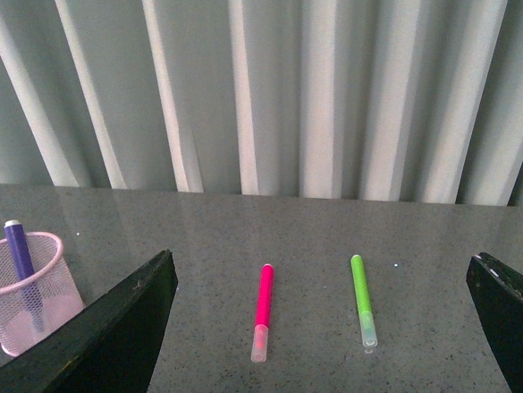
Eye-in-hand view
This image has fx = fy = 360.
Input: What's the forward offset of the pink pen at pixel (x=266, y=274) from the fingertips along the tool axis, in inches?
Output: 10.1 inches
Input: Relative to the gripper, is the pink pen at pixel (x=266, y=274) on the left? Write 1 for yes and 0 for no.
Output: 1
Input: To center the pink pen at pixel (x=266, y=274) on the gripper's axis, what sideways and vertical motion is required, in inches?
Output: 1.3 inches to the left, then 10.1 inches down
